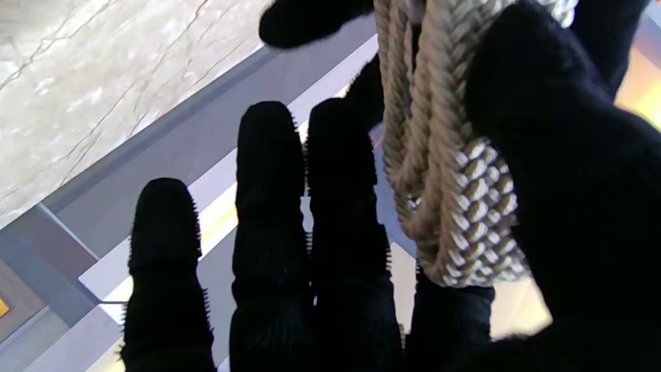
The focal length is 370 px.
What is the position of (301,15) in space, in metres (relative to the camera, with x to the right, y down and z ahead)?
(-0.010, -0.059, 0.128)

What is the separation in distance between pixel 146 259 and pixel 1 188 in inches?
11.34

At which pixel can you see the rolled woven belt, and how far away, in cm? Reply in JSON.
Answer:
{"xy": [449, 112], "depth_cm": 8.4}

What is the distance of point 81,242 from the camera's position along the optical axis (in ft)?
1.220

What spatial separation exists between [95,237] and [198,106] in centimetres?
18.3

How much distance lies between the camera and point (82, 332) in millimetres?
340

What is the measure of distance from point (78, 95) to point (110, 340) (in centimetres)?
21.8

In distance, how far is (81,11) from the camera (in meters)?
0.228

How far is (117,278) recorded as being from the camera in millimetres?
365

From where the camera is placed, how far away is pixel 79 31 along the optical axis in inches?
9.46

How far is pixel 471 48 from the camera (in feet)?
0.271

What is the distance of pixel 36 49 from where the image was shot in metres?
0.225

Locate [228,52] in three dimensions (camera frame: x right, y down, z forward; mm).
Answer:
(-122, -159, 442)

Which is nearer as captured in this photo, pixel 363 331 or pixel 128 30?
pixel 363 331

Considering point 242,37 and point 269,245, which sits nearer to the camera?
point 269,245

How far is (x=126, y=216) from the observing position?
0.390 metres

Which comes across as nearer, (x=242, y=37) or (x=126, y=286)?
(x=126, y=286)

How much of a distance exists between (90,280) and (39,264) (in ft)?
0.160
